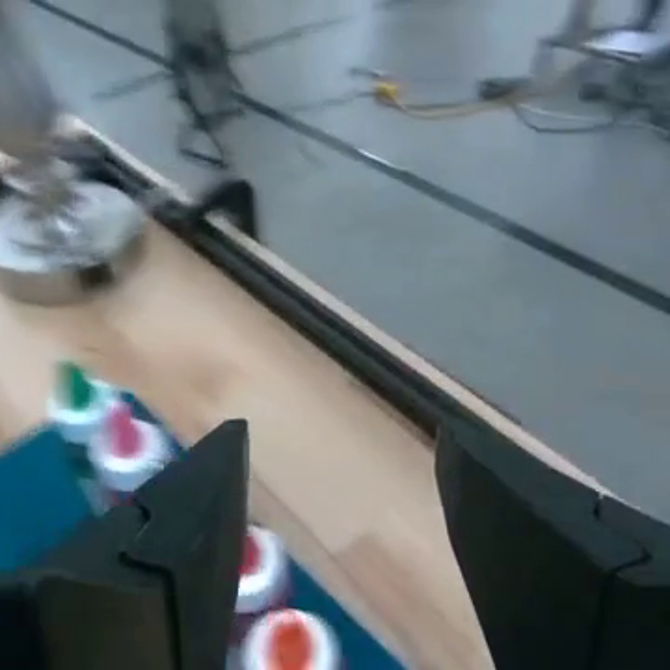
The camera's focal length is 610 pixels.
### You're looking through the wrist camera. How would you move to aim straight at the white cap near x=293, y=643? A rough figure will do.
1cm to the left and 10cm down, roughly.

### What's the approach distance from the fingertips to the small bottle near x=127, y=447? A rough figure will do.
The small bottle near x=127, y=447: 11cm.

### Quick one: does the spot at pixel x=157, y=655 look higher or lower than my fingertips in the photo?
In the photo, the spot at pixel x=157, y=655 appears lower than the fingertips.

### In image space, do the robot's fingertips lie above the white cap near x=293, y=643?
Yes.

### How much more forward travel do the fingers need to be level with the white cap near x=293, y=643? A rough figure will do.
It's 4cm.

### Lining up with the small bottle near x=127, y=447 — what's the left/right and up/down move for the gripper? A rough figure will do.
Needs 7cm to the left and 7cm down to point at the small bottle near x=127, y=447.

